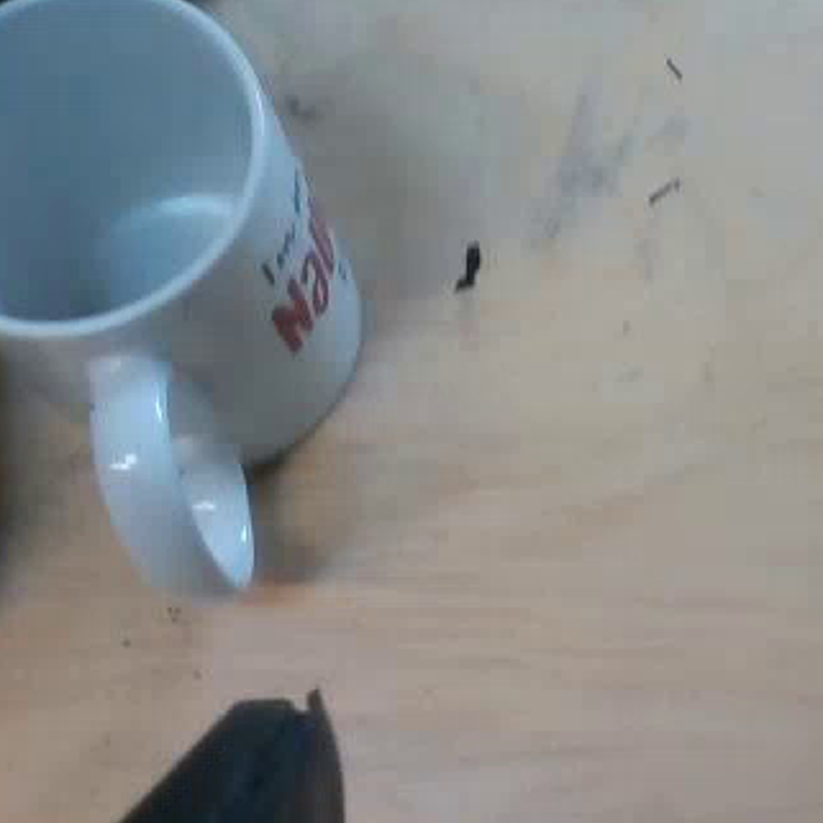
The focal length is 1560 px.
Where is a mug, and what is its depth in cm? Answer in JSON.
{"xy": [103, 203], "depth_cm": 39.1}
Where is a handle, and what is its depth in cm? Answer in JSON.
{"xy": [165, 465], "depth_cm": 31.7}
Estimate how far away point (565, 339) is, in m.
0.407
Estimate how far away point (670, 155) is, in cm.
42.1
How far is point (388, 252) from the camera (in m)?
0.418
